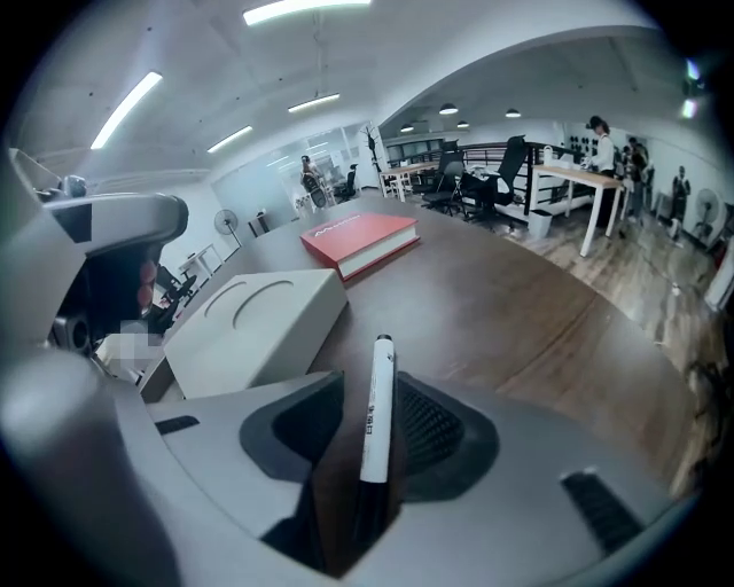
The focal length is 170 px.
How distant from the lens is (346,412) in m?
0.12

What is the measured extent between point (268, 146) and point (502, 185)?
17.931 feet

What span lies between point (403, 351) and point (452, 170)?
2286mm

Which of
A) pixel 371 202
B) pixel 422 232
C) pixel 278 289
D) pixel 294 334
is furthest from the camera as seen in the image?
pixel 371 202

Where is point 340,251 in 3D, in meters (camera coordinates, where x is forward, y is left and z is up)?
(0.255, 0.046, 0.060)

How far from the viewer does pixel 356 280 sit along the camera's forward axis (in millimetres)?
250

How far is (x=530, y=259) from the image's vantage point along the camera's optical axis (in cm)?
18.7

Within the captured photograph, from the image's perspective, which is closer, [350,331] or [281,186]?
[350,331]

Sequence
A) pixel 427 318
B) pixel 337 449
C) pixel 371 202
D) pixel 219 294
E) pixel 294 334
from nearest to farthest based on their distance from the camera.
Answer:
1. pixel 337 449
2. pixel 294 334
3. pixel 427 318
4. pixel 219 294
5. pixel 371 202

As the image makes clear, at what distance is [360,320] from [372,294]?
4.3cm

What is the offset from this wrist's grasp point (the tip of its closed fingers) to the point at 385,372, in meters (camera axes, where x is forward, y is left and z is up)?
(0.007, -0.018, -0.003)

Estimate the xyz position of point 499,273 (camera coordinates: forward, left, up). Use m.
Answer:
(0.185, -0.159, 0.022)

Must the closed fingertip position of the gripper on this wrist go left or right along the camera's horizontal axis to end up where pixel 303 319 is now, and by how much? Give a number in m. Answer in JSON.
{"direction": "left", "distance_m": 0.051}

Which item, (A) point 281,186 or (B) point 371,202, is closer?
(B) point 371,202

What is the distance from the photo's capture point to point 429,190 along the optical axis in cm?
210.4

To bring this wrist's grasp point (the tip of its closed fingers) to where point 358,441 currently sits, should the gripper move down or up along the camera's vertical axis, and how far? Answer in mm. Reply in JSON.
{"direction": "down", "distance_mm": 50}

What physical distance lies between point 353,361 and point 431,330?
3.02 inches

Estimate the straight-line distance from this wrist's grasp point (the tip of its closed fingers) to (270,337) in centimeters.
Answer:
7.7

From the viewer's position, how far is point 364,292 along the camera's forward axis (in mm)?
223

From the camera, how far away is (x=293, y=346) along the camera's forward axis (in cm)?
13.1

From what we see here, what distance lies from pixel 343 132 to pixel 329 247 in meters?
5.67

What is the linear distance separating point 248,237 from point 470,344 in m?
6.17

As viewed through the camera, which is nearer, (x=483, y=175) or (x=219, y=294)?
(x=219, y=294)

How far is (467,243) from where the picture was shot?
10.01 inches

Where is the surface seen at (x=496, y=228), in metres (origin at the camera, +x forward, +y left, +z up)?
(1.697, -1.459, 0.732)

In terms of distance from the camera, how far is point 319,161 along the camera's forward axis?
412.9 centimetres

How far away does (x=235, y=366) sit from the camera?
109 millimetres
